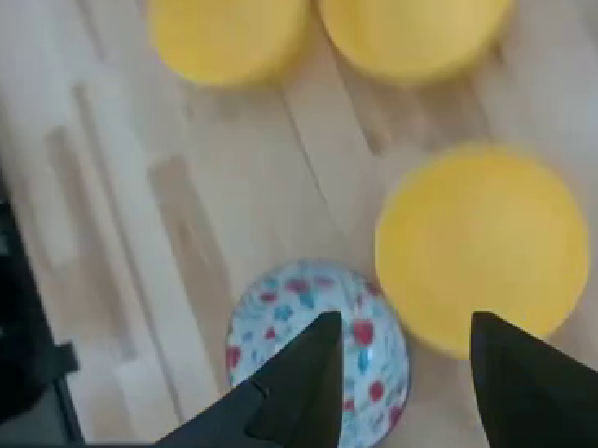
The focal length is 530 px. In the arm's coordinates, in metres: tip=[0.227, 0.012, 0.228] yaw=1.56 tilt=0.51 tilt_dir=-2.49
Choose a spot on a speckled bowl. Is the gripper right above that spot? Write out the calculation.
Speckled bowl: at (295, 311)
Going straight down, the gripper lands at: (495, 282)
Error right in the picture ≈ -0.120 m
Error up in the picture ≈ -0.019 m
Picture right, in the arm's axes = (cos(yaw), sin(yaw)) = (cos(1.56), sin(1.56)) = (0.011, 1.000)
Picture up, in the arm's axes = (-sin(yaw), cos(yaw)) = (-1.000, 0.011)
Move = error right × picture right + error up × picture up = -0.120 × (0.011, 1.000) + (-0.019) × (-1.000, 0.011) = (0.018, -0.120) m
Target = tip + move = (0.227, 0.012) + (0.018, -0.120) = (0.245, -0.108) m
Length of the move = √(0.018² + (-0.120)²) = 0.121 m
Lined up (within 0.02 m)? 0.121 ≥ 0.02, so no
